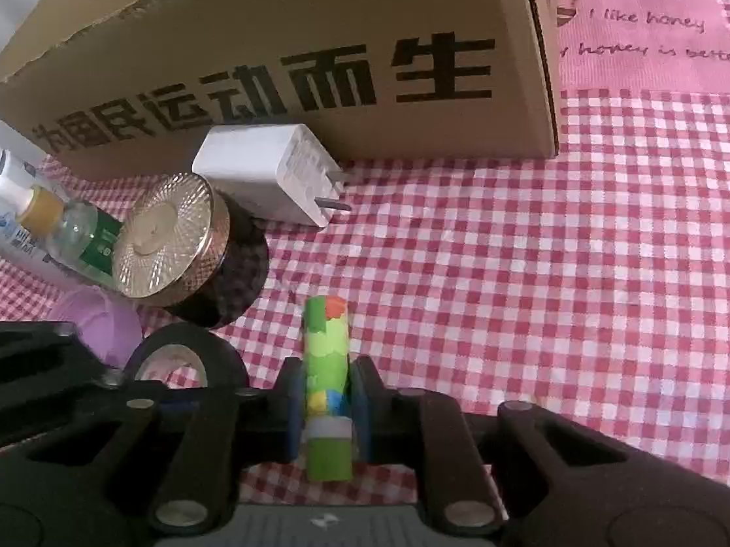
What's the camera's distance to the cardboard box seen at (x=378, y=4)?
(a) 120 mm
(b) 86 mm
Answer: (a) 120 mm
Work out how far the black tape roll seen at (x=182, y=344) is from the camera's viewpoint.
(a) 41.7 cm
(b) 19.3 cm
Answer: (b) 19.3 cm
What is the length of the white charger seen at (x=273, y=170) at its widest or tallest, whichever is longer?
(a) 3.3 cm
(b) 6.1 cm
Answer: (b) 6.1 cm
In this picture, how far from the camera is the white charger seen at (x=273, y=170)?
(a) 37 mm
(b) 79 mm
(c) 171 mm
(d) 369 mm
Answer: (c) 171 mm
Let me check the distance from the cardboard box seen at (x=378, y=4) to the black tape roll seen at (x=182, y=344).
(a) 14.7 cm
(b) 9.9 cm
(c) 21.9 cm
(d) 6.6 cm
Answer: (a) 14.7 cm
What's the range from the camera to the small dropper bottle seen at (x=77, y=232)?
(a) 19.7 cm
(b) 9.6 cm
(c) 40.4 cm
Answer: (a) 19.7 cm
